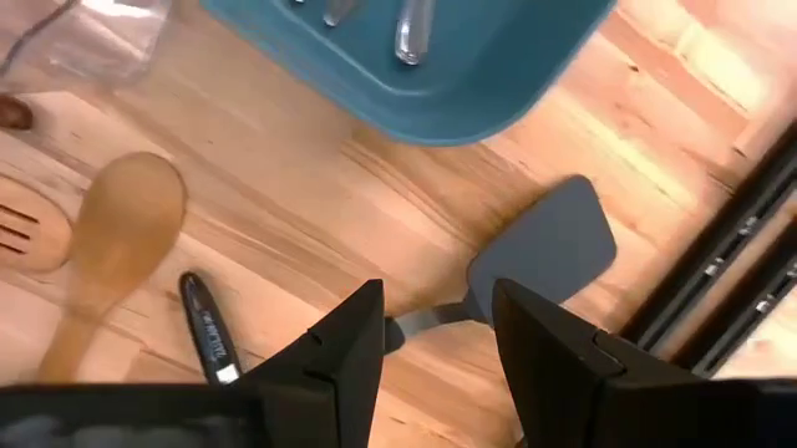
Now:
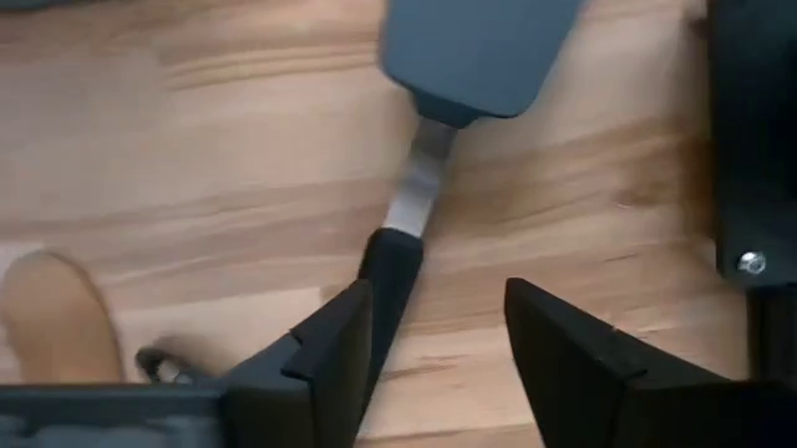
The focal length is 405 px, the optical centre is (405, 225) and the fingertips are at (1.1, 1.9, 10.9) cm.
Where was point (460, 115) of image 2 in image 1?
[474, 314]
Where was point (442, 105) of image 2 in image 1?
[473, 305]
